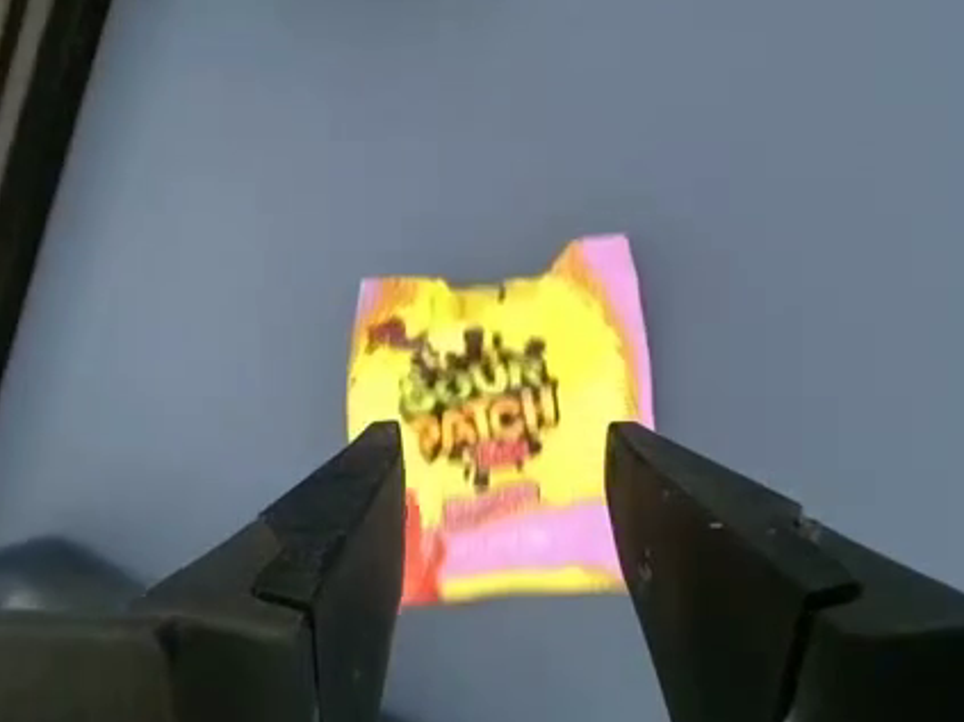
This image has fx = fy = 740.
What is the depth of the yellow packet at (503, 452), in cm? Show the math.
True size ~ 7.2 cm
Edges: (490, 285), (514, 592)
Size in pixels = sqrt((514 - 490)**2 + (592 - 285)**2) = 308 px
Distance = focal length * true size / size in pixels = 740 * 7.2 / 308 = 17.3 cm
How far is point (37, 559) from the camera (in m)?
0.204
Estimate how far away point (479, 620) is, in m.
0.182
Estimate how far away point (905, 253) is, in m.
0.152
